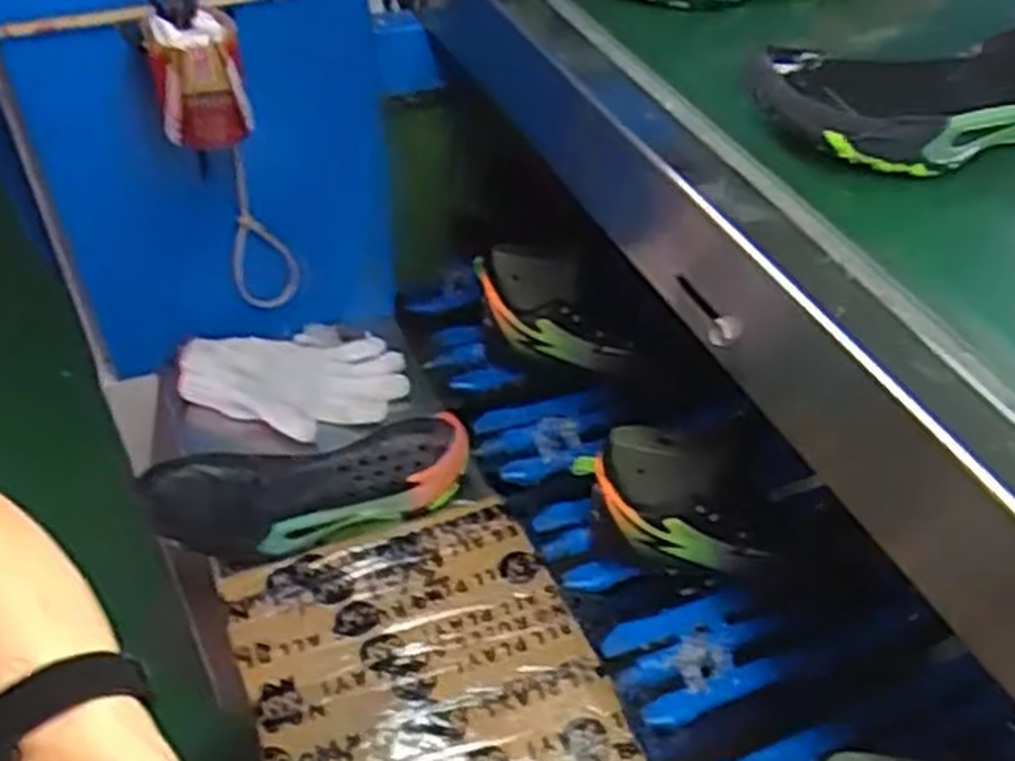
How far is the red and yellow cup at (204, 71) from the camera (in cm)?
75.4
